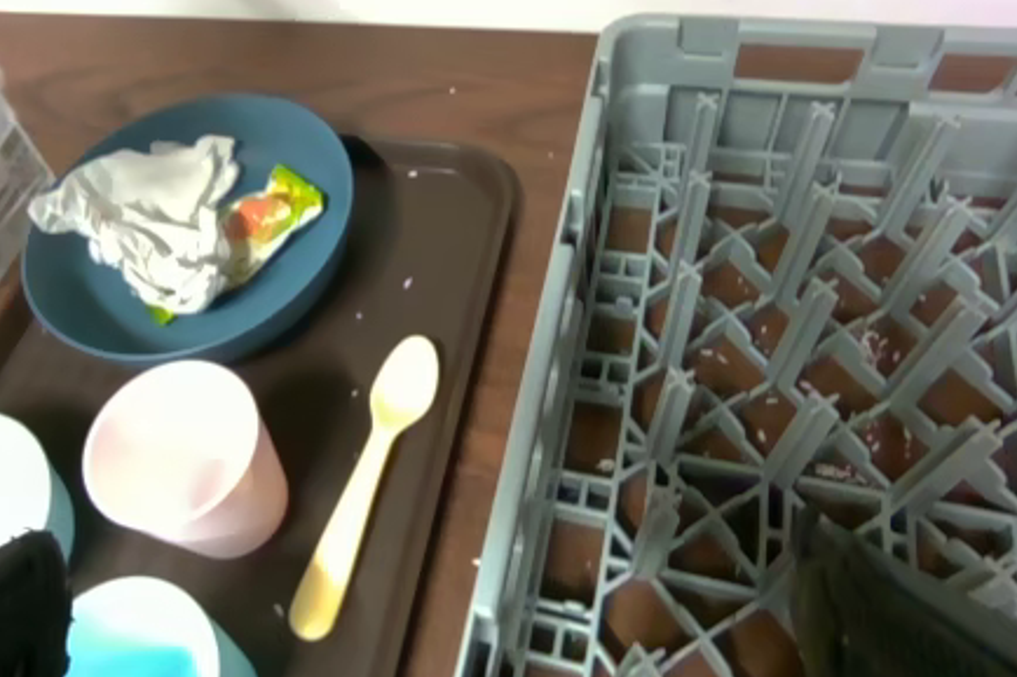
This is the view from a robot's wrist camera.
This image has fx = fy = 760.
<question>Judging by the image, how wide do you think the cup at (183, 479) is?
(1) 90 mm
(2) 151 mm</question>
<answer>1</answer>
